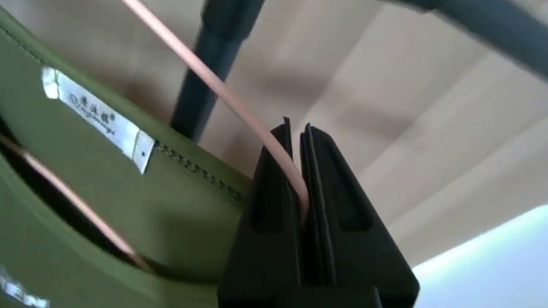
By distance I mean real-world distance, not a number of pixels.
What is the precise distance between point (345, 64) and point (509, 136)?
1.058 feet

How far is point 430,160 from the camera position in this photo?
0.57 m

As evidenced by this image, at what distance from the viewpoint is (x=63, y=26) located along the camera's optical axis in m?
0.35

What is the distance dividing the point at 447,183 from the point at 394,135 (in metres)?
0.19

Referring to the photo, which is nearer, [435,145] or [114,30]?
[114,30]

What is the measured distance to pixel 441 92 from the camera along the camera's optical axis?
1.478 ft

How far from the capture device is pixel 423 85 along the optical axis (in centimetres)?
44.2

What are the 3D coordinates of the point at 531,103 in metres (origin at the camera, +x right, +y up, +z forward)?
(0.385, 0.075, 0.454)

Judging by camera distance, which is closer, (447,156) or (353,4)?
(353,4)

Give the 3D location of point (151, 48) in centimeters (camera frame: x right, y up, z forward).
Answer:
(-14.9, 12.8, 37.2)

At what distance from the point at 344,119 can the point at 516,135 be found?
289mm

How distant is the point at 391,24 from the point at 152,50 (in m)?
0.29

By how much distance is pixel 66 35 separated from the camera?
361 mm

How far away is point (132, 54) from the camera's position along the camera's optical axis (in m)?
0.38

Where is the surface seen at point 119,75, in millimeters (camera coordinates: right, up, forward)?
(-202, 103, 401)

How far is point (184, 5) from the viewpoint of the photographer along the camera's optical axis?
13.28 inches

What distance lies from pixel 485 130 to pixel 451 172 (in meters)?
0.12

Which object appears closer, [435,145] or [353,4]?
[353,4]

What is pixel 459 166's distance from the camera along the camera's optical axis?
0.57 meters

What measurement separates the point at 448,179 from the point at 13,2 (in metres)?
0.72

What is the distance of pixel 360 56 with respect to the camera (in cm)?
40.4
